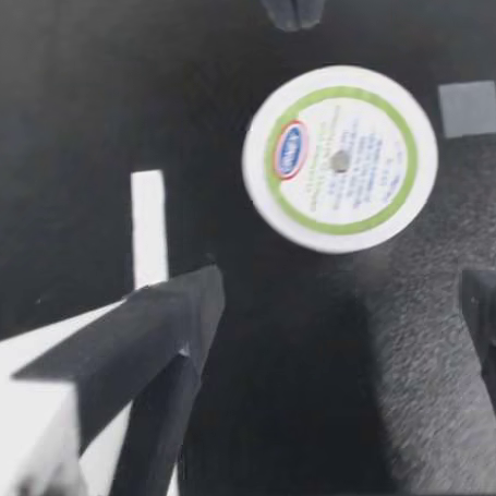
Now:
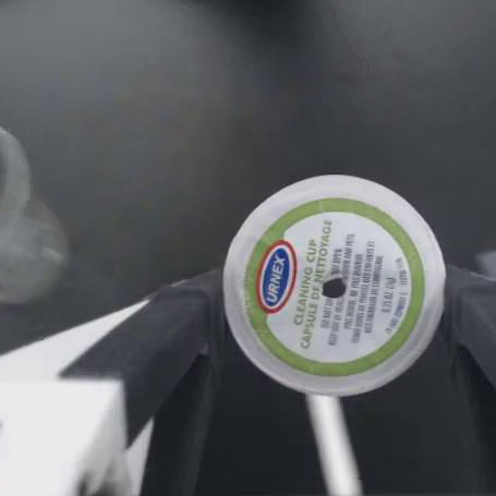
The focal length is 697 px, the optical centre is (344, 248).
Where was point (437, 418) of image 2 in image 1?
[347, 337]
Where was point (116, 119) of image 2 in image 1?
out of view
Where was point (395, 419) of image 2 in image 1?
[282, 330]
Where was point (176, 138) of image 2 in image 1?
out of view
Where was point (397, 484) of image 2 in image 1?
[271, 429]
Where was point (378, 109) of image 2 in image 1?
out of view
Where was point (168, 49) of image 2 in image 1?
out of view
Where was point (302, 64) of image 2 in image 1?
out of view
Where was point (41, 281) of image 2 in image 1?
out of view
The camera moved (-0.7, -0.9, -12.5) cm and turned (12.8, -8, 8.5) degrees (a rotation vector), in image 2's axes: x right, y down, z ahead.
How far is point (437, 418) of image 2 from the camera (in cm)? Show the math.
Same point in image 1: (347, 337)
Lens distortion: small
Corrected for the turn = (347, 337) rotated by (-12.8, 8, -8.5) degrees = (474, 495)
Parallax in y = 495 - 418 = 77 px
Pixels from centre = 495 - 248 = 247 px
Depth = (focal length · move down - pixels from centre · move ahead) / parallax = (697 · (-0.9) - 247 · (-12.5)) / 77 = (-627.3 - (-3087.5)) / 77 = 2460.2 / 77 = 32.0 cm
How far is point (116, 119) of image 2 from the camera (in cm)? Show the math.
Same point in image 1: out of view, so can't triangulate
Depth by eye ≈ 41.0 cm
